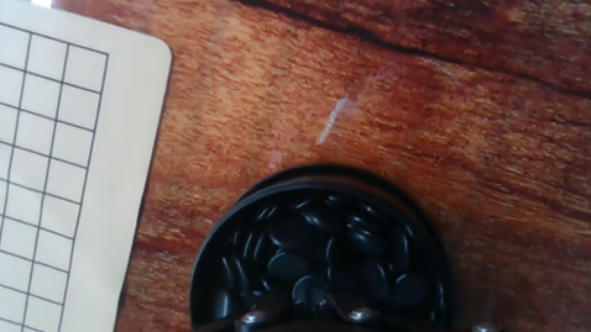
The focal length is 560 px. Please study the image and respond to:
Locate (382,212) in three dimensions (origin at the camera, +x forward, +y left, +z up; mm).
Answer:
(258, -40, -22)

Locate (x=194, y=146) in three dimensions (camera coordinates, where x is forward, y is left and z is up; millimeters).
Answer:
(316, 57, 11)

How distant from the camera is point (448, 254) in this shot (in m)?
0.30

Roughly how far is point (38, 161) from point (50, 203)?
26mm

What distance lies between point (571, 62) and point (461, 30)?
5.6cm

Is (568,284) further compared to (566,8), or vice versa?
(568,284)

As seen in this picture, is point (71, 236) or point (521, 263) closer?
point (521, 263)

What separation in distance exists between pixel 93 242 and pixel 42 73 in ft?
0.34

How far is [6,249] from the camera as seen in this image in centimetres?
35.2

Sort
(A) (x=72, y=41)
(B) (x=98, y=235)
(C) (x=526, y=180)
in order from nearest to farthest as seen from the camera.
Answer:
(C) (x=526, y=180)
(A) (x=72, y=41)
(B) (x=98, y=235)

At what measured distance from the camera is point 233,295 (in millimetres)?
281

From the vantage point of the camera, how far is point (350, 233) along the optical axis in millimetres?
264

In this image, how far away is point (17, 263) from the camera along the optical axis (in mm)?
352

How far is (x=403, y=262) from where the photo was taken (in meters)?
0.26

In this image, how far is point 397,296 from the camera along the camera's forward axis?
264 mm

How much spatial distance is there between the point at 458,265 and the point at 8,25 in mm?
284

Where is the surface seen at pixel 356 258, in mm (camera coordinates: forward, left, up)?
(266, -29, -44)

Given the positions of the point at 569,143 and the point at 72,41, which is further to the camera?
the point at 72,41

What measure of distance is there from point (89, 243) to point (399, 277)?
0.619 feet

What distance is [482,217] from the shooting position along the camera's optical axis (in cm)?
29.6

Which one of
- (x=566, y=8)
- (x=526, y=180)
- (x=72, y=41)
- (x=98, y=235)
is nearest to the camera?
(x=566, y=8)

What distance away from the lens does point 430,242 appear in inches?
10.19

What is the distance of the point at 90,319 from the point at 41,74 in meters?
0.15
